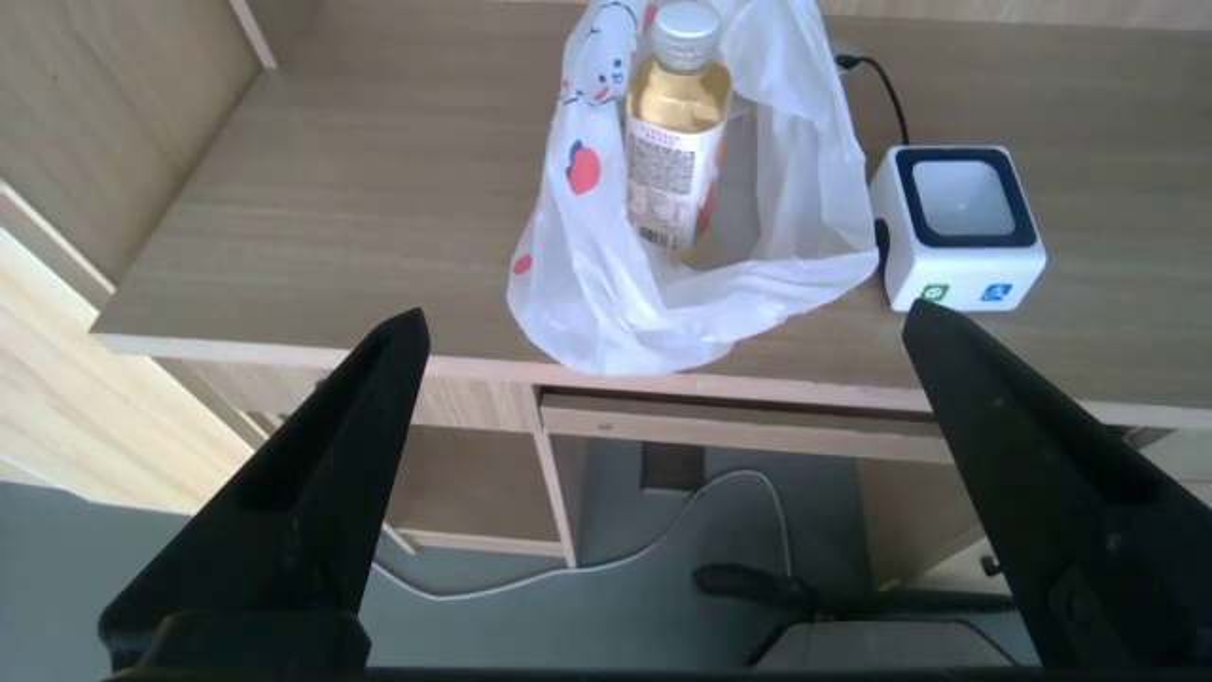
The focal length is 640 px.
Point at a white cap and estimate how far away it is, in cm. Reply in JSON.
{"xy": [688, 29], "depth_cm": 34.6}
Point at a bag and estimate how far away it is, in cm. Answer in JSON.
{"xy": [629, 313], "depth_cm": 34.8}
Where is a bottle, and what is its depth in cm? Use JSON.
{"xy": [678, 93], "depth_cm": 36.8}
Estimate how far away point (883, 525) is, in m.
0.976
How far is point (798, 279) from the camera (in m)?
0.375
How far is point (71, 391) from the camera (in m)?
0.637
